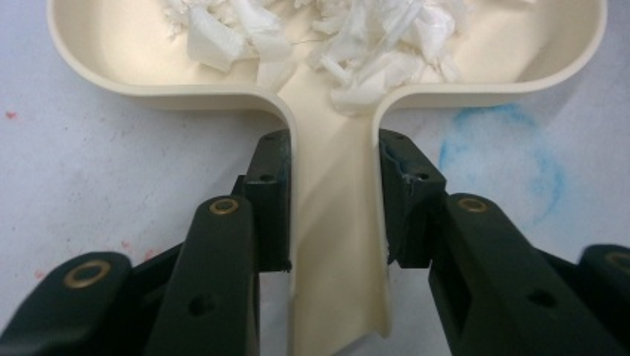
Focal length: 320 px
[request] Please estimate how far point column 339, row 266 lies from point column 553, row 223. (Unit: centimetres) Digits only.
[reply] 8.2
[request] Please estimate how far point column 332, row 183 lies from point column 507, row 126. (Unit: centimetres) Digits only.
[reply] 7.2
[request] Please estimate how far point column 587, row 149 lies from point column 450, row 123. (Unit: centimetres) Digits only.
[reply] 5.1
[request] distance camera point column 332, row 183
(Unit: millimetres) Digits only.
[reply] 101
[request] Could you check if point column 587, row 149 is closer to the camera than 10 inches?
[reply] Yes
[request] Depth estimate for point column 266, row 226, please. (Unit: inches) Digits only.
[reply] 2.8
